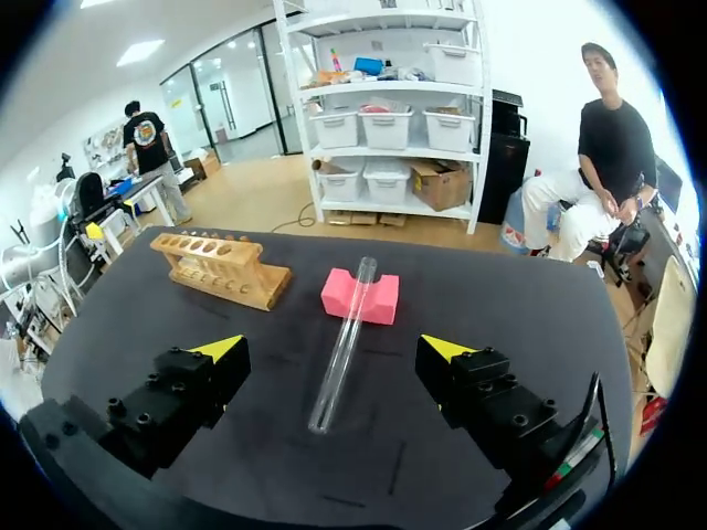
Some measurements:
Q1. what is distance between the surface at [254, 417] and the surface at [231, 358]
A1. Approx. 160 millimeters

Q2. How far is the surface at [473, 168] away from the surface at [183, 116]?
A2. Approx. 4866 millimeters

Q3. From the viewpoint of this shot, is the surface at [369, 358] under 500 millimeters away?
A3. Yep

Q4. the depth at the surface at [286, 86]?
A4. Approx. 2664 millimeters

